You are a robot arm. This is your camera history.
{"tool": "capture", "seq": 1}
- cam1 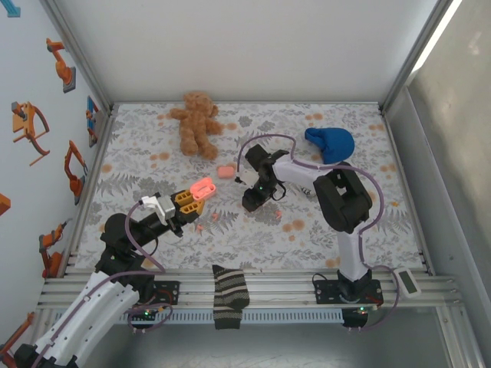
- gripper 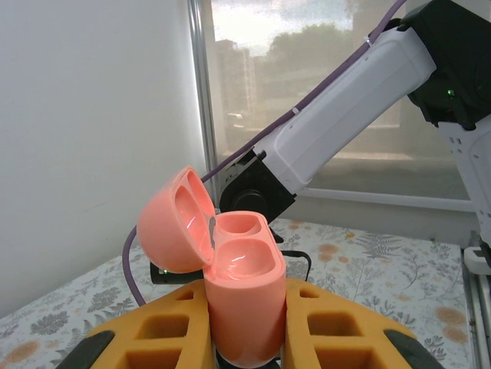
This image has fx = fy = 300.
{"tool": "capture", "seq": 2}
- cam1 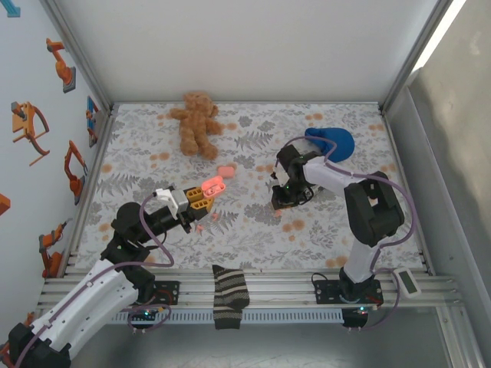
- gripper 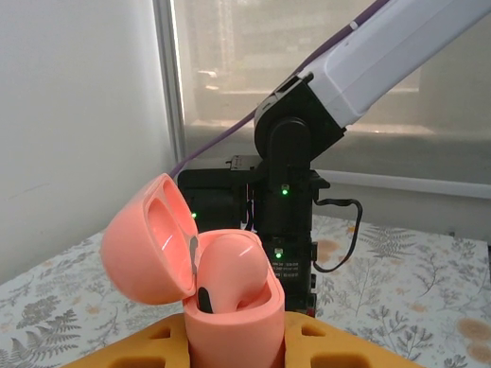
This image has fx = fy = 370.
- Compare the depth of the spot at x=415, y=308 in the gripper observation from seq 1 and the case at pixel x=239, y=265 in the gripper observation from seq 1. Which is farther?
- The spot at x=415, y=308 in the gripper observation from seq 1
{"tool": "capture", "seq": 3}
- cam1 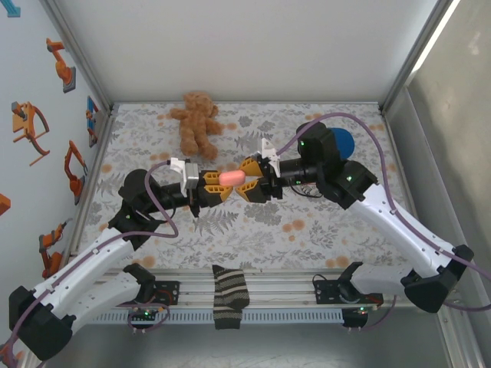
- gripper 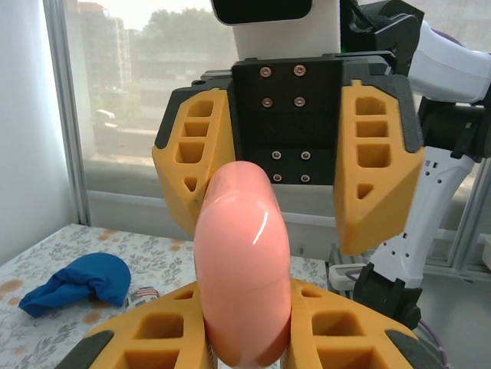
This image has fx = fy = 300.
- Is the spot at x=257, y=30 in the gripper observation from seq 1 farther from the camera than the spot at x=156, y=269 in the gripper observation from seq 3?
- Yes
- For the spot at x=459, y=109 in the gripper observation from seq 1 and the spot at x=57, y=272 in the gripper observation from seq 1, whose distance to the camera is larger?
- The spot at x=57, y=272 in the gripper observation from seq 1
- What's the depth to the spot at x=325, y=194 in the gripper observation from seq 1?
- 90.3 centimeters
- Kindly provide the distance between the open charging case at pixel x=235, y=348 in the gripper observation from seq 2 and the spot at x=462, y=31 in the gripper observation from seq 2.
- 31.2 centimeters
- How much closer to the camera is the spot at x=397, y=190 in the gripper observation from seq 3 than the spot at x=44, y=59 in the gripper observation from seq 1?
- 51.8 centimeters
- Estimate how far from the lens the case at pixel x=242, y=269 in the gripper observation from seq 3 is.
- 5.9 centimeters
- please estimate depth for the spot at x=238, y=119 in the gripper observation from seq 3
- 15.7 centimeters
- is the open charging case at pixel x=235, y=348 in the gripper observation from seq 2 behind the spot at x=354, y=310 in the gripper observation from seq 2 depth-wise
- No
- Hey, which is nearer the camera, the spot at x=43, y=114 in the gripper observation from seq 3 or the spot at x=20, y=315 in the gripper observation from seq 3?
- The spot at x=20, y=315 in the gripper observation from seq 3
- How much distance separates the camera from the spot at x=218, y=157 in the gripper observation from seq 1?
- 103.3 centimeters
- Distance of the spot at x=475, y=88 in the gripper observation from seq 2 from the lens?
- 70.4 centimeters
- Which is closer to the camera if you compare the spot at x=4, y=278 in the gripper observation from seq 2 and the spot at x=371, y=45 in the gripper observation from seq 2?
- The spot at x=371, y=45 in the gripper observation from seq 2
